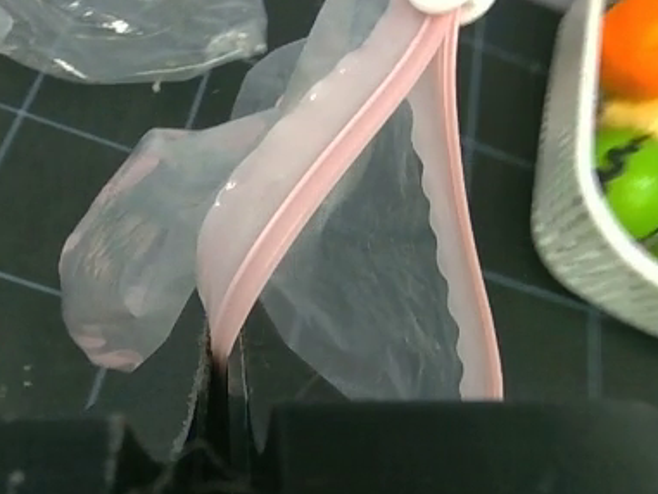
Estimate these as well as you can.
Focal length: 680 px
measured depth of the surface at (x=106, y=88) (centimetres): 44.1
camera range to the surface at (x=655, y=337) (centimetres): 52.4
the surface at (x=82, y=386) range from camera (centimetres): 36.0
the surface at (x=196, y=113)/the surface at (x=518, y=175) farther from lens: surface at (x=518, y=175)
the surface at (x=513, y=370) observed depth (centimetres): 46.8
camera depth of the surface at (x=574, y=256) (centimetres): 47.5
